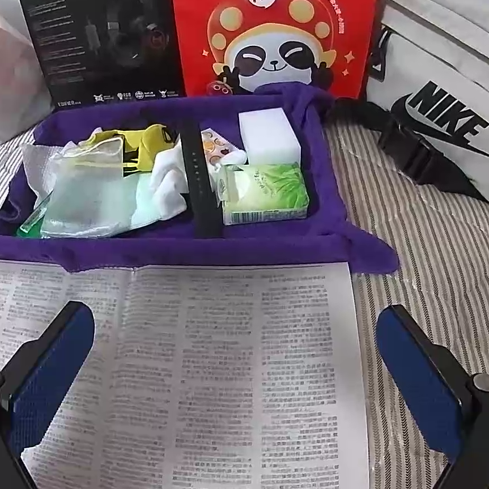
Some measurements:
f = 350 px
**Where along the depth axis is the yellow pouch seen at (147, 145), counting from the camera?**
0.326 meters

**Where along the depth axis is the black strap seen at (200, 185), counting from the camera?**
0.317 meters

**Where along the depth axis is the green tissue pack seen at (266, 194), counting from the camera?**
0.297 meters

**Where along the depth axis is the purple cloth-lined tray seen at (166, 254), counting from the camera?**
0.267 meters

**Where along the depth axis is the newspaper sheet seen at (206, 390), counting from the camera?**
0.219 meters

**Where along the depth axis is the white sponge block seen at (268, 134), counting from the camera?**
0.343 meters

